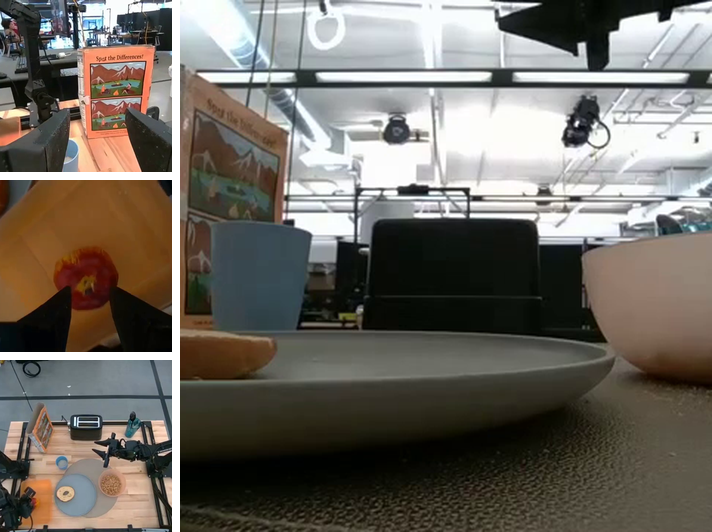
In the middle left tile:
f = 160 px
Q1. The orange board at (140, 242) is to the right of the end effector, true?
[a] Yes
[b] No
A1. a

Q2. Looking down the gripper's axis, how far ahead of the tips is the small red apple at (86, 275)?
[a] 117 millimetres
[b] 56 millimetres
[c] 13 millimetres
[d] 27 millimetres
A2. b

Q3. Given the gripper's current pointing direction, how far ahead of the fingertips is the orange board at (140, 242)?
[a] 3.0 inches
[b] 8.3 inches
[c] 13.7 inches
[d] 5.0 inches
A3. d

